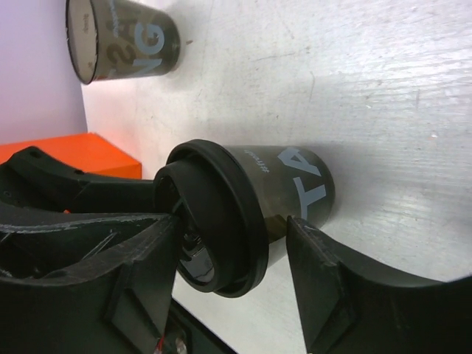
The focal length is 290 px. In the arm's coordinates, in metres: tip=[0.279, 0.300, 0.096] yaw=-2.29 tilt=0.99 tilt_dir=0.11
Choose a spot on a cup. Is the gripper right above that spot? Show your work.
Cup: at (119, 38)
Going straight down, the gripper lands at: (228, 212)
Offset right in the image ≈ -0.166 m
Offset up in the image ≈ 0.106 m
Image right, in the arm's axes = (cos(yaw), sin(yaw)) = (cos(-2.29), sin(-2.29)) = (-0.659, -0.752)
Image up, in the arm's axes = (-sin(yaw), cos(yaw)) = (0.752, -0.659)
Move = offset right × image right + offset up × image up = -0.166 × (-0.659, -0.752) + 0.106 × (0.752, -0.659) = (0.189, 0.055) m
New position = tip + move = (0.279, 0.300) + (0.189, 0.055) = (0.468, 0.355) m
Length of the move = √(0.189² + 0.055²) = 0.197 m
Lined up (within 0.02 m)? 0.197 ≥ 0.02, so no
